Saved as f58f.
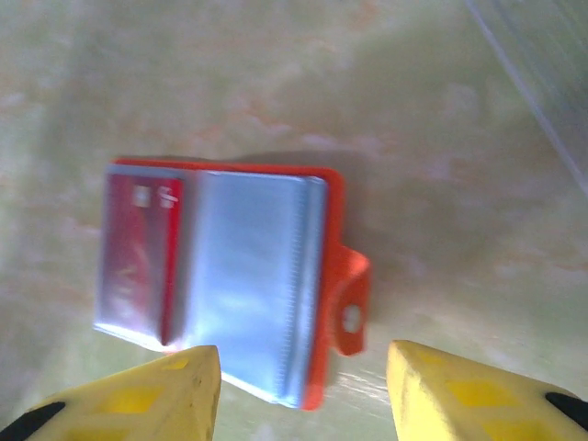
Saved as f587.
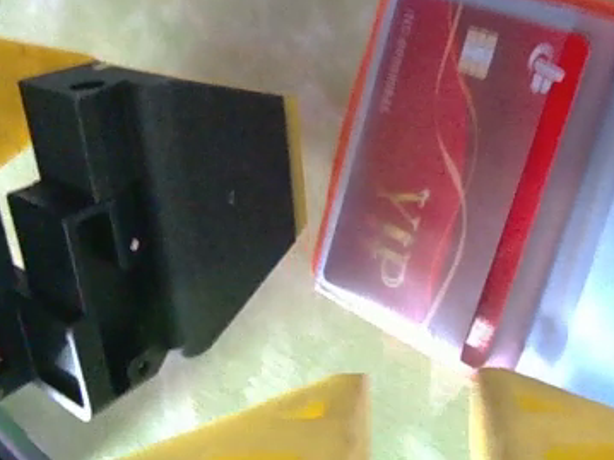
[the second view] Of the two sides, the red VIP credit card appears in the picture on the right.
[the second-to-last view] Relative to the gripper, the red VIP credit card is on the left.
